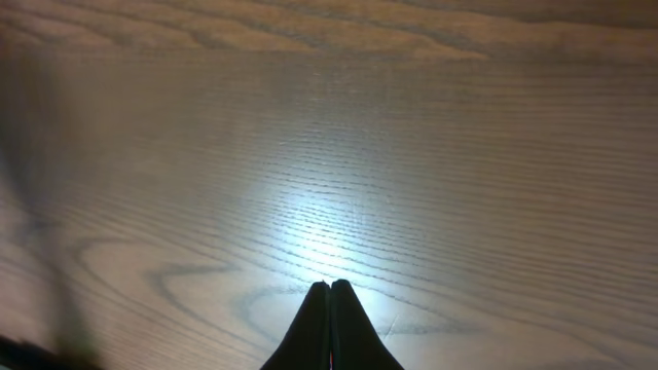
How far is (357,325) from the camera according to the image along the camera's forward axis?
6.8cm

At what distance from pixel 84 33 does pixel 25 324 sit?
0.387 meters

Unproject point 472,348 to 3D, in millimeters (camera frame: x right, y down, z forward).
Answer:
(106, 120, 240)

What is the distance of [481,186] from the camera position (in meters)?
0.212

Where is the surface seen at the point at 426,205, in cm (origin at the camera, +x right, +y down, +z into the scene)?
(6.8, 1.5, 22.6)

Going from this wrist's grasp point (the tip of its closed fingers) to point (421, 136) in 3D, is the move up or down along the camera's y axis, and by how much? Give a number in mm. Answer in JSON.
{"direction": "up", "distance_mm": 66}

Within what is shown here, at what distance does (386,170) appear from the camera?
229mm

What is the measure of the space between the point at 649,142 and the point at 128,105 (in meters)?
0.366

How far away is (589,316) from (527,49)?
0.170 metres

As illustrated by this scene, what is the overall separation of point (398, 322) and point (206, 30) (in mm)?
263

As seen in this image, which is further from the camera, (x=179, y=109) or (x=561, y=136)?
(x=179, y=109)

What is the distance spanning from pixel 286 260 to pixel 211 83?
15.2 cm

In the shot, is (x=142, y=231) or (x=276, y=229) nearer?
(x=276, y=229)

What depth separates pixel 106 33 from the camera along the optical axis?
0.905 ft

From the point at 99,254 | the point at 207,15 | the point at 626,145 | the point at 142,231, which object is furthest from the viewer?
the point at 99,254

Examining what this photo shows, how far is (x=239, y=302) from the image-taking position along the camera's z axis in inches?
11.84

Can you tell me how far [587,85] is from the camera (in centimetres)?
18.2

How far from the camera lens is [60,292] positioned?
15.20 inches

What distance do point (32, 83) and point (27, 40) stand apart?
1.52 inches

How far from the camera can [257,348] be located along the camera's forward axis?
0.307 meters

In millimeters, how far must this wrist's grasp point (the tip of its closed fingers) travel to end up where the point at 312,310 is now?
21

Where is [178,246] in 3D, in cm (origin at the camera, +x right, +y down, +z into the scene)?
(-13.7, 5.8, 30.8)

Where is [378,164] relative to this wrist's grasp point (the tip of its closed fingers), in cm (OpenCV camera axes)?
(3.6, -4.8, 13.5)

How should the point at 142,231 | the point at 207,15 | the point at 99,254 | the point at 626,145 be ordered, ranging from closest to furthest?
the point at 626,145, the point at 207,15, the point at 142,231, the point at 99,254

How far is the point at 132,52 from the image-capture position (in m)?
0.272

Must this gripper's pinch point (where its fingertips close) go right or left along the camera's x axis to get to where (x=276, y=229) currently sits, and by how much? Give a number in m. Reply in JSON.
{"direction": "left", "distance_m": 0.040}

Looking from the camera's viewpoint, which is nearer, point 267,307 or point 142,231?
point 267,307
